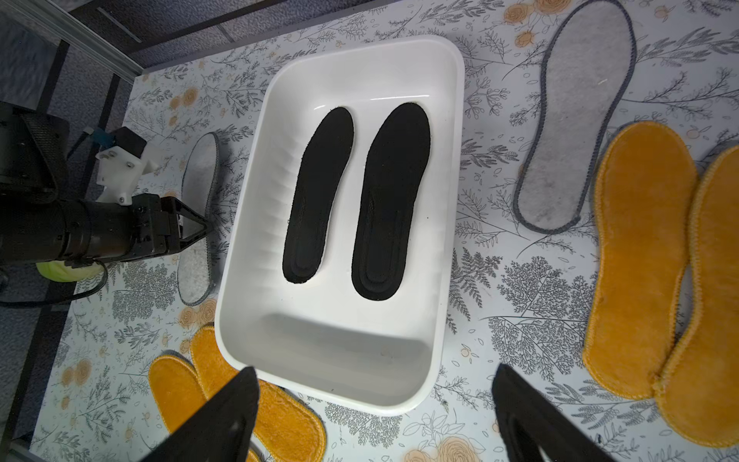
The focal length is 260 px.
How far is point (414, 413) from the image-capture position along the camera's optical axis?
27.0 cm

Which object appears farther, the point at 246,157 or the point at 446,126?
the point at 246,157

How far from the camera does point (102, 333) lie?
44.6cm

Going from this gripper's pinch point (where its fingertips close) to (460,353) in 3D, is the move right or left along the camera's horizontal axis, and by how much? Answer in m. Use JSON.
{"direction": "right", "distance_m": 0.091}

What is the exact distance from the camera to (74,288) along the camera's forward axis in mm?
503

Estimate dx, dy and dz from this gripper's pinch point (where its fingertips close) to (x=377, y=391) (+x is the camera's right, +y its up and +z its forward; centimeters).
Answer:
(0.4, -8.6, 14.4)

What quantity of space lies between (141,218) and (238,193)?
0.14 m

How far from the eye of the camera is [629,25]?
27.9cm

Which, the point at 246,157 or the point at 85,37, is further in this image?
the point at 85,37

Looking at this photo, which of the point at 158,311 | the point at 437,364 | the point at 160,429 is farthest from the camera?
the point at 158,311

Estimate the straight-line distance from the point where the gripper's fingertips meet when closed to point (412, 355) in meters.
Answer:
0.20

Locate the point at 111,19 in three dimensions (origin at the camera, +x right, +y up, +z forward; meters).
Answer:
(-0.517, 0.395, 0.512)

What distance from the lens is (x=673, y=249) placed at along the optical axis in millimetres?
224

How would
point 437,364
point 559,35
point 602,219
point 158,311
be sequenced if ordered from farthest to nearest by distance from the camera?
point 158,311 → point 559,35 → point 602,219 → point 437,364

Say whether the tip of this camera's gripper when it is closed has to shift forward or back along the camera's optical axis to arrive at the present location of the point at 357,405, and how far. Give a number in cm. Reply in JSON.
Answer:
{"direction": "forward", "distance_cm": 12.5}

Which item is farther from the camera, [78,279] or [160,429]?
[78,279]

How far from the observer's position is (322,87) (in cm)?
35.8

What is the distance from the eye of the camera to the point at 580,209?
0.846ft

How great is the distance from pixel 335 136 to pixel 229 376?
0.33 meters

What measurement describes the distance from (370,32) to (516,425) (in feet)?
1.54

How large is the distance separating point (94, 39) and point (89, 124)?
0.17m

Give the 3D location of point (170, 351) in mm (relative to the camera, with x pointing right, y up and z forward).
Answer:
(-305, -168, 392)

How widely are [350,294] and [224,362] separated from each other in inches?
7.77

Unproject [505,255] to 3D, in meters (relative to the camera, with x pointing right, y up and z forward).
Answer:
(0.141, -0.022, 0.273)

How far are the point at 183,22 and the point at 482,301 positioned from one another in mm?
702

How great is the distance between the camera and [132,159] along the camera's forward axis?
0.31 meters

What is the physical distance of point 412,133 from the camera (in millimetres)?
326
